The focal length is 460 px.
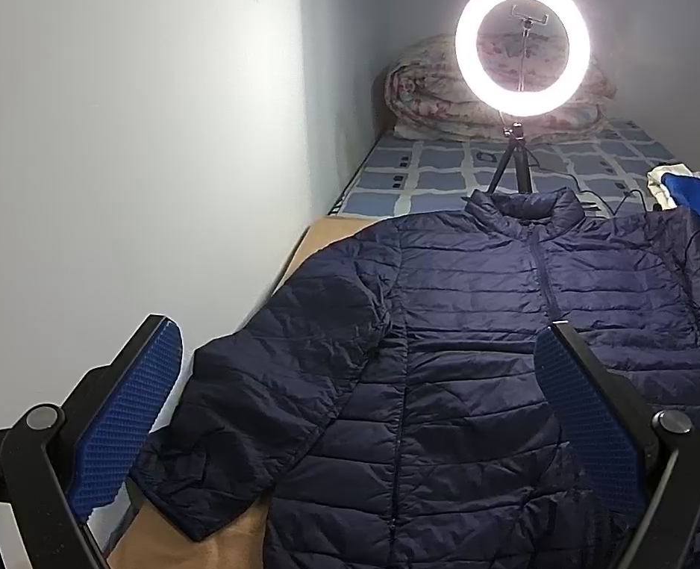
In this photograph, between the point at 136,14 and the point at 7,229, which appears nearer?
the point at 7,229

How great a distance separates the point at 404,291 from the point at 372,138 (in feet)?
2.801

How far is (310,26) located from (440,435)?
0.761 metres

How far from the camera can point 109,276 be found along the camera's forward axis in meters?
0.386

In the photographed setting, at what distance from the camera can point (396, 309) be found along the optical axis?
2.060ft

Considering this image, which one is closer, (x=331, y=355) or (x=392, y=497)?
(x=392, y=497)

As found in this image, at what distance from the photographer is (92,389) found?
8.1cm

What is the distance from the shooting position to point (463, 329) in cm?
58.3

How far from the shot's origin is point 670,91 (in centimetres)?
134.1

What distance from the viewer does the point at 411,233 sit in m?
0.799

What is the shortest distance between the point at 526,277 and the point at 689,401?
0.329 m

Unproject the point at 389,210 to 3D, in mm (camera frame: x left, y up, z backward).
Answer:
(-85, 160, -974)

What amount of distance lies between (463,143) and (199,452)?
48.29 inches

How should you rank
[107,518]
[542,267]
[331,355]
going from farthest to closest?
1. [542,267]
2. [331,355]
3. [107,518]

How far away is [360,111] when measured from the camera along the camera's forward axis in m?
1.210

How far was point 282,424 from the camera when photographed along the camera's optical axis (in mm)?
468

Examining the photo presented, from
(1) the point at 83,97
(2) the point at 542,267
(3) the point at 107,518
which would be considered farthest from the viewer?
(2) the point at 542,267

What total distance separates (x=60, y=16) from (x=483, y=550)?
56.2 centimetres

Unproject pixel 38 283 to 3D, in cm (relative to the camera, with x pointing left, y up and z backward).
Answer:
(24.6, -1.1, -30.3)

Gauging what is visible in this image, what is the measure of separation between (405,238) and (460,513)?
0.511 m

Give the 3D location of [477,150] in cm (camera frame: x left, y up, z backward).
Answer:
(-39.3, 39.9, -130.8)

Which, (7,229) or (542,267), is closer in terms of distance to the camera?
(7,229)

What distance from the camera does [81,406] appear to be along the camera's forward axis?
0.250 feet
